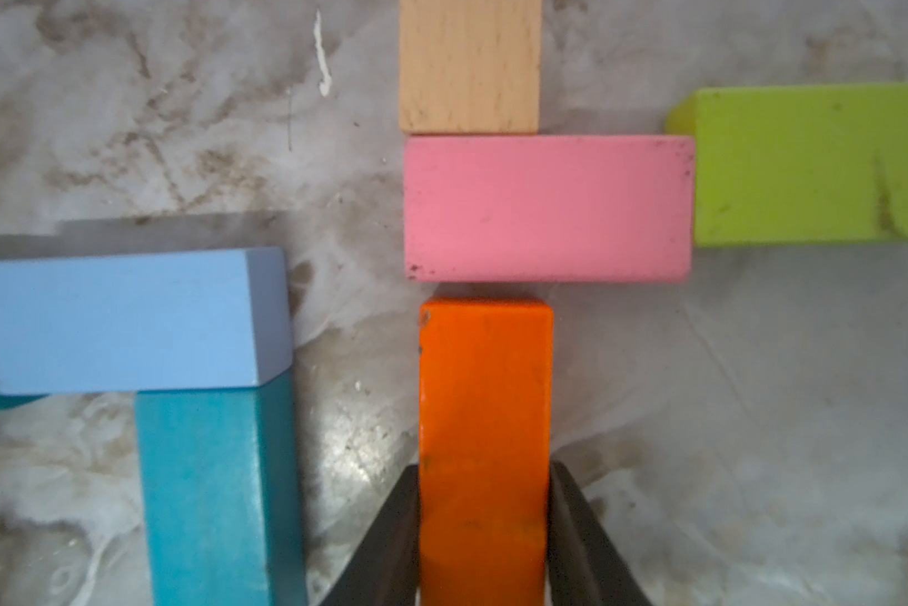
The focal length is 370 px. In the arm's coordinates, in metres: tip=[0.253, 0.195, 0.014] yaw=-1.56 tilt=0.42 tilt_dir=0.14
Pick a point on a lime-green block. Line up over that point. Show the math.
Lime-green block: at (844, 166)
Going straight down, the gripper lands at: (487, 485)
Offset right in the image ≈ 0.073 m
Offset up in the image ≈ 0.072 m
Image right, in the arm's axes = (cos(yaw), sin(yaw)) = (cos(-1.56), sin(-1.56)) = (0.011, -1.000)
Image up, in the arm's axes = (-sin(yaw), cos(yaw)) = (1.000, 0.011)
Move = offset right * image right + offset up * image up = 0.073 * (0.011, -1.000) + 0.072 * (1.000, 0.011) = (0.073, -0.072) m
Target = tip + move = (0.253, 0.195) + (0.073, -0.072) = (0.326, 0.123) m
Distance to move = sqrt(0.073^2 + (-0.072)^2) = 0.103 m
Already lined up (within 0.02 m)? 0.103 >= 0.02, so no
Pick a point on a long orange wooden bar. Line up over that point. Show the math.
Long orange wooden bar: at (486, 391)
Going straight down, the gripper lands at: (487, 485)
Offset right in the image ≈ 0.000 m
Offset up in the image ≈ 0.027 m
Image right, in the arm's axes = (cos(yaw), sin(yaw)) = (cos(-1.56), sin(-1.56)) = (0.011, -1.000)
Image up, in the arm's axes = (-sin(yaw), cos(yaw)) = (1.000, 0.011)
Move = offset right * image right + offset up * image up = 0.000 * (0.011, -1.000) + 0.027 * (1.000, 0.011) = (0.027, 0.000) m
Target = tip + move = (0.253, 0.195) + (0.027, 0.000) = (0.280, 0.195) m
Distance to move = sqrt(0.027^2 + 0.000^2) = 0.027 m
Already lined up (within 0.02 m)? 0.027 >= 0.02, so no
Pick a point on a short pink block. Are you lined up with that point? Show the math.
Short pink block: at (550, 207)
Going straight down, the gripper lands at: (487, 485)
Offset right in the image ≈ 0.014 m
Offset up in the image ≈ 0.064 m
Image right, in the arm's axes = (cos(yaw), sin(yaw)) = (cos(-1.56), sin(-1.56)) = (0.011, -1.000)
Image up, in the arm's axes = (-sin(yaw), cos(yaw)) = (1.000, 0.011)
Move = offset right * image right + offset up * image up = 0.014 * (0.011, -1.000) + 0.064 * (1.000, 0.011) = (0.064, -0.013) m
Target = tip + move = (0.253, 0.195) + (0.064, -0.013) = (0.317, 0.182) m
Distance to move = sqrt(0.064^2 + (-0.013)^2) = 0.065 m
Lined up (within 0.02 m)? 0.065 >= 0.02, so no
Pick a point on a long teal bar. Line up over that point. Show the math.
Long teal bar: at (219, 494)
Going straight down, the gripper lands at: (487, 485)
Offset right in the image ≈ -0.059 m
Offset up in the image ≈ 0.004 m
Image right, in the arm's axes = (cos(yaw), sin(yaw)) = (cos(-1.56), sin(-1.56)) = (0.011, -1.000)
Image up, in the arm's axes = (-sin(yaw), cos(yaw)) = (1.000, 0.011)
Move = offset right * image right + offset up * image up = -0.059 * (0.011, -1.000) + 0.004 * (1.000, 0.011) = (0.003, 0.059) m
Target = tip + move = (0.253, 0.195) + (0.003, 0.059) = (0.256, 0.254) m
Distance to move = sqrt(0.003^2 + 0.059^2) = 0.059 m
Already lined up (within 0.02 m)? 0.059 >= 0.02, so no
